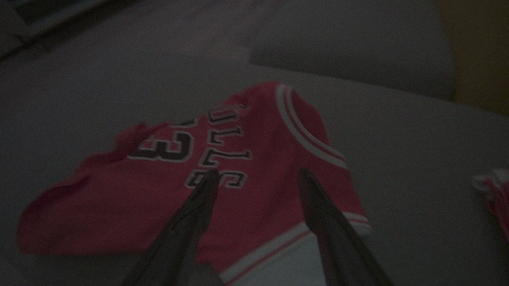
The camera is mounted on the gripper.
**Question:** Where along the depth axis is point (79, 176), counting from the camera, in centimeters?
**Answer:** 23.9 cm

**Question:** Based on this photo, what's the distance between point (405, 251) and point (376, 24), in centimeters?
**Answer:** 62.0 cm

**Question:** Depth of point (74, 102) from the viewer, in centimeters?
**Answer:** 38.7 cm

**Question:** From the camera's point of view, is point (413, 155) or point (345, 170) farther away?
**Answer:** point (413, 155)

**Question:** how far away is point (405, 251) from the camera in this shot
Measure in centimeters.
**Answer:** 19.6 cm

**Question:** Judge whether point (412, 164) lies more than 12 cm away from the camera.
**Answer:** yes

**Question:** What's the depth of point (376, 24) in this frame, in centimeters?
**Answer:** 54.3 cm

